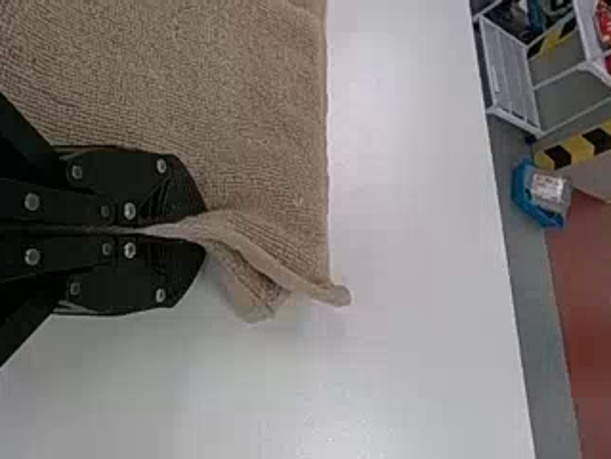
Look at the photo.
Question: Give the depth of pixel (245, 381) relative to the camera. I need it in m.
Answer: 0.202 m

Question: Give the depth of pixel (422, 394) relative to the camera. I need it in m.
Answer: 0.247 m

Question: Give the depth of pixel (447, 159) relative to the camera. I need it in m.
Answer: 0.312 m

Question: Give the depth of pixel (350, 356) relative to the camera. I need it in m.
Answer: 0.232 m

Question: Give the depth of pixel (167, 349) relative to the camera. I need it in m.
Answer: 0.190 m

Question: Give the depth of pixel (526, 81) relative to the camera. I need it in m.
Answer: 1.928 m

